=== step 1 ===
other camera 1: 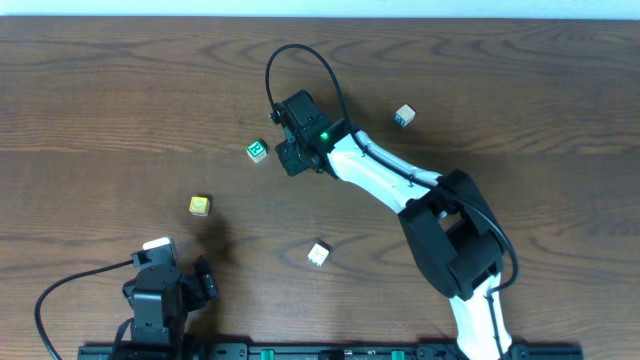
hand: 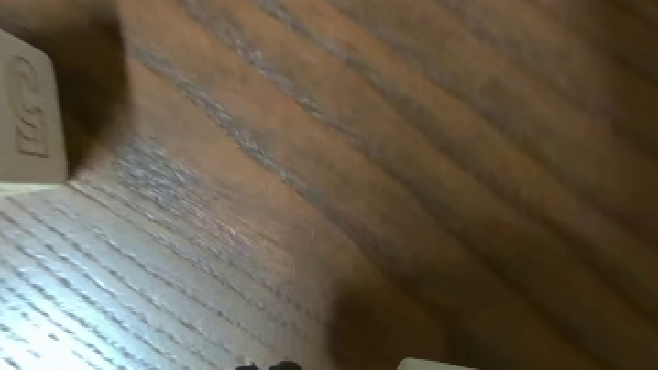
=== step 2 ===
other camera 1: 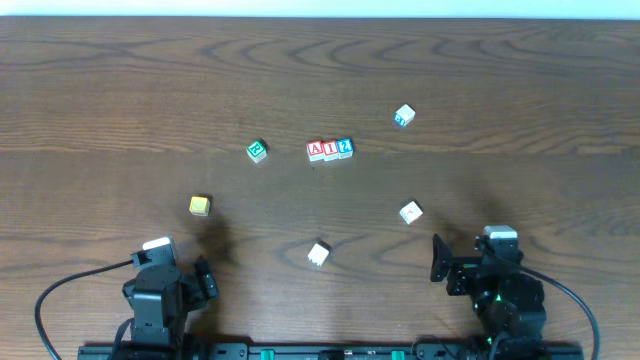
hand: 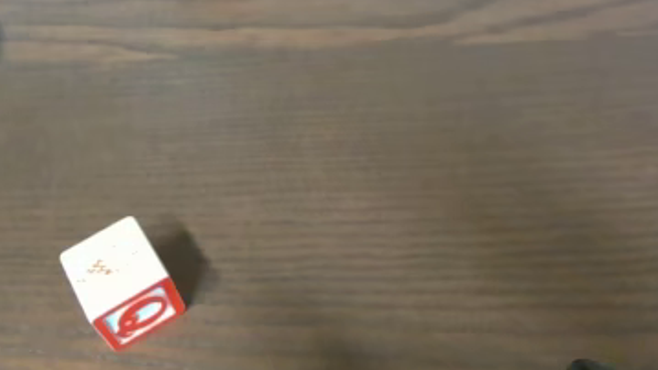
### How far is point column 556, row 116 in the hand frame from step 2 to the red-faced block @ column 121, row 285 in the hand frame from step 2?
about 194 mm

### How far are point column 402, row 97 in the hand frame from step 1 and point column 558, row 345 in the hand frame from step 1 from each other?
about 59 mm

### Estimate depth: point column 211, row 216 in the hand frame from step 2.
about 242 mm

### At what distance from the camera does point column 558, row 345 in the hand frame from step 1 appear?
about 125 mm

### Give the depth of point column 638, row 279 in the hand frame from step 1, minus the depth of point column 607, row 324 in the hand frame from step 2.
-87 mm

